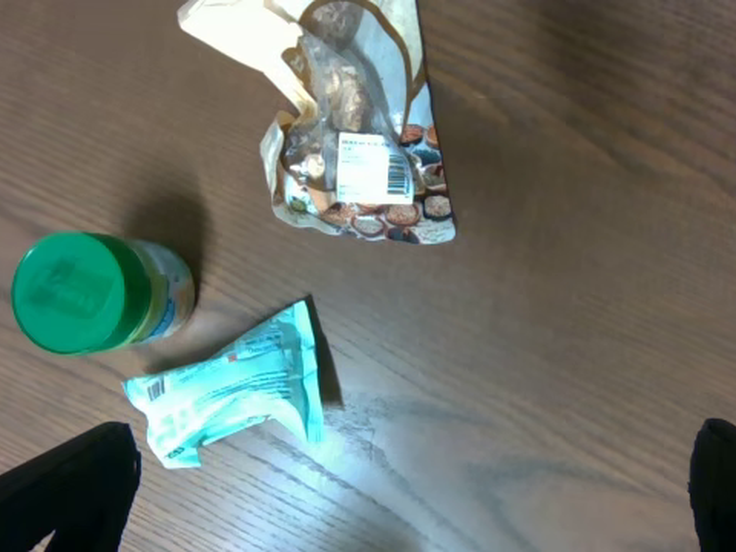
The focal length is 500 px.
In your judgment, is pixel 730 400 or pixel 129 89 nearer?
pixel 730 400

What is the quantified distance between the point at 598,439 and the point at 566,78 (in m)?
0.229

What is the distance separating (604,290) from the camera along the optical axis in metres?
0.310

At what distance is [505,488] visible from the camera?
0.313 meters

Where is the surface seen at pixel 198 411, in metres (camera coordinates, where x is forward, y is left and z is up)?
(0.289, 0.098, -0.079)

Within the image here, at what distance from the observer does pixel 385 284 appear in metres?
0.326

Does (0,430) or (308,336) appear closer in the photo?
(308,336)

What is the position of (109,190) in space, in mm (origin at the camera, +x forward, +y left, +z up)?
(349, 181, 60)

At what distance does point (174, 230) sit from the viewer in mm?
343

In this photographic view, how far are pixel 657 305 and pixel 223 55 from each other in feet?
1.081

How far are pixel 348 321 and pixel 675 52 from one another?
0.269 metres

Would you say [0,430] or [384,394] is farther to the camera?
[0,430]

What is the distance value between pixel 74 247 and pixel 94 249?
11 mm

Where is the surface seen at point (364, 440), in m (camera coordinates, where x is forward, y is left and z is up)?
(0.324, 0.003, -0.107)

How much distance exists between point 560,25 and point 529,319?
19.1 cm

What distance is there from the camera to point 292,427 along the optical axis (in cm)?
29.8

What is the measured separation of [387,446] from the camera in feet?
1.057

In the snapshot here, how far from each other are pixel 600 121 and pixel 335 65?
0.170 meters

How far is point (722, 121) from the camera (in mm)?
305

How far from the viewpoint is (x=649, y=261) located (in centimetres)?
30.7

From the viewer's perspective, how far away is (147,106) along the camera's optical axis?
348 mm
